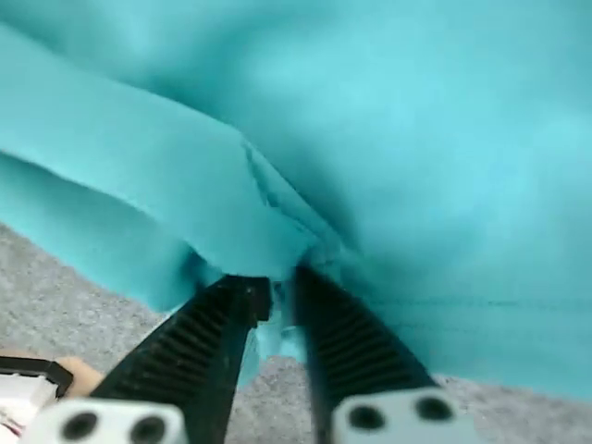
**Need depth of the teal shirt at (x=416, y=139) from the camera.**
11 centimetres

**what is distance of the surface at (x=546, y=241) to the camera**
12 centimetres

**What's the depth of the surface at (x=394, y=70) in this frame?**
10 centimetres

**Using depth, how far is the surface at (x=546, y=241) from the teal shirt at (x=416, y=139)?**
5 centimetres

**In terms of distance to the camera, which is greater: the surface at (x=575, y=199) or the surface at (x=28, y=391)?**
the surface at (x=28, y=391)

**From where the camera stands, is the surface at (x=547, y=237) or the surface at (x=433, y=331) closer?**
the surface at (x=547, y=237)

